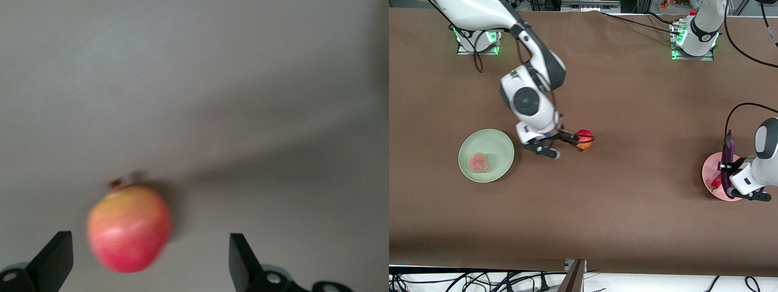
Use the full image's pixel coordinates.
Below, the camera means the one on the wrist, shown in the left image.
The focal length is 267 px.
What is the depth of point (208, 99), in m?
0.253
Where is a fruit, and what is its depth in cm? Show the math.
Pixel: (129, 227)
Edges: (102, 264), (153, 190)
Span in pixels = √((153 - 102)² + (264 - 190)²) = 90 px
True span ≈ 7.8 cm
Depth = focal length × true span / span in pixels = 267 × 7.8 / 90 = 23.1 cm
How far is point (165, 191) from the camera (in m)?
0.281
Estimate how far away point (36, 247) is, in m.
0.319
